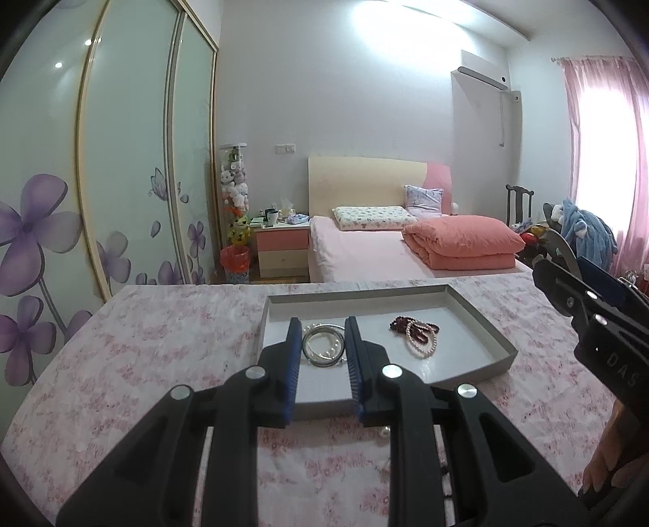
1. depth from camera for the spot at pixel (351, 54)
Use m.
I'd say 1.77 meters.
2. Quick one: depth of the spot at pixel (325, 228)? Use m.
It's roughly 1.96 meters from the lens.
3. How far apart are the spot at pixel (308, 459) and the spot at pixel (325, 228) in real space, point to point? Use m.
Looks like 1.85 meters.
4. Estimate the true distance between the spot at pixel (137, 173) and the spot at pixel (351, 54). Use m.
My estimate is 2.16 meters.
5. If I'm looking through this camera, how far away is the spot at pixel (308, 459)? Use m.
Somewhere near 0.18 meters.
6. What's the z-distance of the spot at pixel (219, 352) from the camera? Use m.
Its depth is about 0.31 meters.
